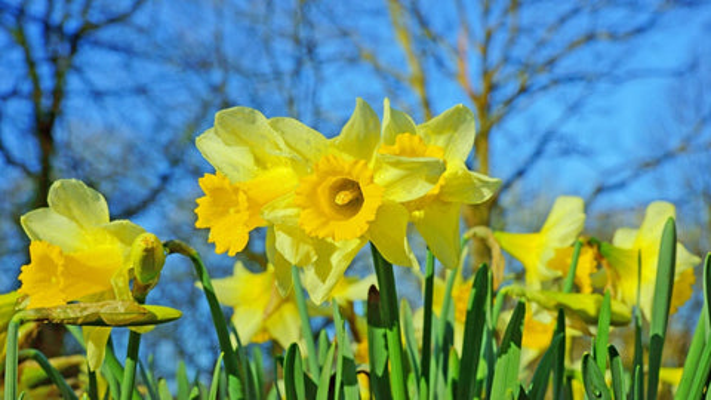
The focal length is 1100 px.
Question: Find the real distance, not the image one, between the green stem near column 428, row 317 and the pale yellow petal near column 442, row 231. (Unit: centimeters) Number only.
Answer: 5.9

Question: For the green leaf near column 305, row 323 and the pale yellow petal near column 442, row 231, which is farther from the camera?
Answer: green leaf

